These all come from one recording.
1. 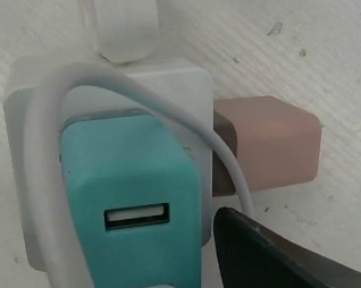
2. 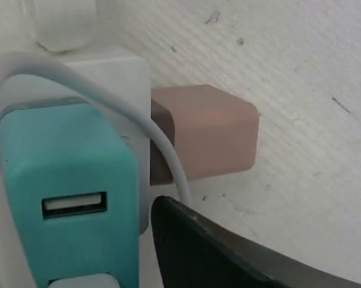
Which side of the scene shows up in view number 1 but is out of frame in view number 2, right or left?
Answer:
left
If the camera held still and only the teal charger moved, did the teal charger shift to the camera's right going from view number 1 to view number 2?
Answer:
no
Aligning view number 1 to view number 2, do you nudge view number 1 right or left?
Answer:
left
